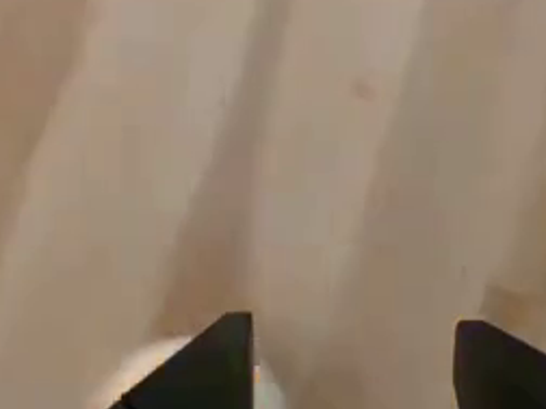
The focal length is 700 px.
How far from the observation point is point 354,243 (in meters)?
0.203

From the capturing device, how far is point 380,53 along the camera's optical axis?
208mm

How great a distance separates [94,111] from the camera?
0.197 meters

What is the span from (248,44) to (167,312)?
7.9 centimetres

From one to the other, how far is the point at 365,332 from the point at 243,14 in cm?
9.8

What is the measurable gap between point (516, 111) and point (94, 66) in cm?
12.5

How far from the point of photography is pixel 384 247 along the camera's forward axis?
20.4 cm

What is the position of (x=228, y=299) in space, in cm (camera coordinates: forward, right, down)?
(19.8, -1.2, 2.7)

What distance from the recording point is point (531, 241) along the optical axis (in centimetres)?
21.0

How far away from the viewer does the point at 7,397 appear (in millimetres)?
189

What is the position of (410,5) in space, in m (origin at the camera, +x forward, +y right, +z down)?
(0.210, 0.041, -0.059)

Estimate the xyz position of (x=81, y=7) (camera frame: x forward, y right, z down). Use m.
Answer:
(0.198, -0.053, -0.055)

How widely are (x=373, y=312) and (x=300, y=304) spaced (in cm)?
2.2

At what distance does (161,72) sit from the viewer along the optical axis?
0.200 m

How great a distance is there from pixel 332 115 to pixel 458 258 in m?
0.057

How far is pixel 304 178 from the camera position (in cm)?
20.3

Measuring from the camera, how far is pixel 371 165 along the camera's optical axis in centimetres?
20.5

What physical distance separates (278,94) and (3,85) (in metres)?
0.075
